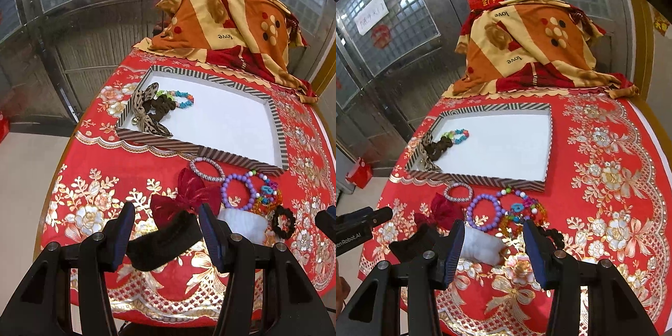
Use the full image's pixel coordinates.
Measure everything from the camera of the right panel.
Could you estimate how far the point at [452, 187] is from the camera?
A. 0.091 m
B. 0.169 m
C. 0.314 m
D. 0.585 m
C
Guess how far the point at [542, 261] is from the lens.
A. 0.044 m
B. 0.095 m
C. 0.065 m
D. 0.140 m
C
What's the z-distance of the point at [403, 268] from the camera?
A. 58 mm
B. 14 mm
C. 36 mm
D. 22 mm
A
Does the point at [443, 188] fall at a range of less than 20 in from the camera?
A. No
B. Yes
B
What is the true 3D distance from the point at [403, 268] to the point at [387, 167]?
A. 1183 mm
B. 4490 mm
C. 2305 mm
C
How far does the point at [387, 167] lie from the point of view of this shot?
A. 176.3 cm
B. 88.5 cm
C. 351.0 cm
A
